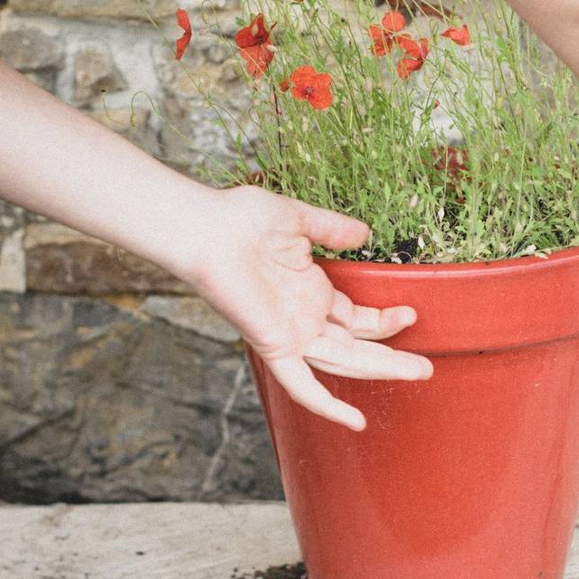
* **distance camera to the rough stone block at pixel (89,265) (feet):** 4.0
